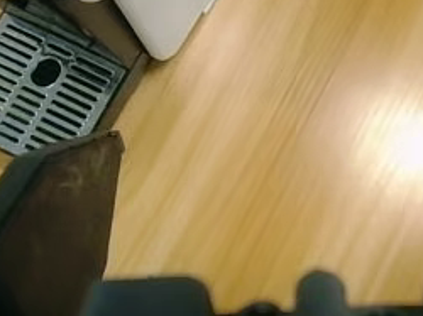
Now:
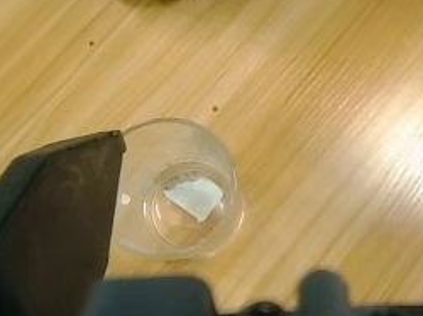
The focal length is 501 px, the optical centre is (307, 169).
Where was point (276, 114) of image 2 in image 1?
[222, 268]
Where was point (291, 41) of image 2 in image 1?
[223, 179]
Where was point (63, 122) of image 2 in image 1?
out of view
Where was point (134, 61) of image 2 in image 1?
hidden
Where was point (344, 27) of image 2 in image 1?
[278, 151]
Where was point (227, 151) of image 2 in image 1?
out of view
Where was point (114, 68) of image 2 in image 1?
hidden
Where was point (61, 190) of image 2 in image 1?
on the gripper
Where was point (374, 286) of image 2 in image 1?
out of view
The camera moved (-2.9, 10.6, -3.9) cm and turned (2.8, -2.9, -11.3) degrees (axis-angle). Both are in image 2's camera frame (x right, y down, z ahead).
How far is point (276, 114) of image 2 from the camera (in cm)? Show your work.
Same point in image 1: (222, 268)
Lens distortion: small
Corrected for the turn = (222, 268) rotated by (-2.8, 2.9, 11.3) degrees = (227, 276)
Shift in y = 276 - 114 = 162 px
Pixels from centre = 276 - 169 = 107 px
Depth = (focal length * move down - pixels from centre * move ahead) / shift = (501 * 10.6 - 107 * (-3.9)) / 162 = (5310.6 - (-417.3)) / 162 = 5727.9 / 162 = 35.4 cm
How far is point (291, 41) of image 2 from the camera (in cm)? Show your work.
Same point in image 1: (223, 179)
Lens distortion: small
Corrected for the turn = (223, 179) rotated by (-2.8, 2.9, 11.3) degrees = (246, 189)
Shift in y = 189 - 41 = 148 px
Pixels from centre = 189 - 169 = 20 px
Depth = (focal length * move down - pixels from centre * move ahead) / shift = (501 * 10.6 - 20 * (-3.9)) / 148 = (5310.6 - (-78)) / 148 = 5388.6 / 148 = 36.4 cm
